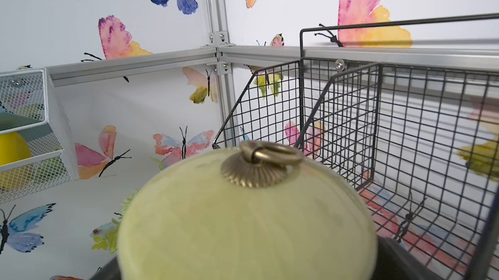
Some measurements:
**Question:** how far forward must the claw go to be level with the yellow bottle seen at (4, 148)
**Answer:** about 17.0 centimetres

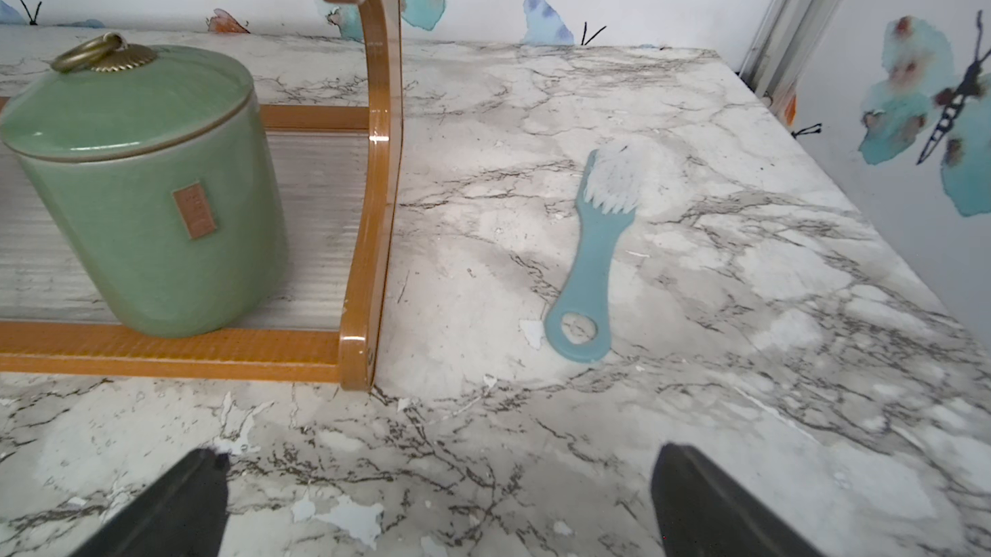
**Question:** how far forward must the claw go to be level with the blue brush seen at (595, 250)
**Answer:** about 15.7 centimetres

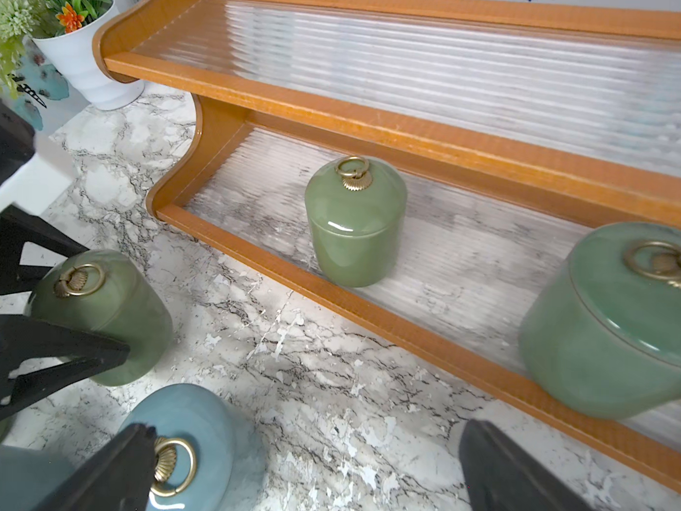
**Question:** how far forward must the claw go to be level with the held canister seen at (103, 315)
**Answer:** about 11.2 centimetres

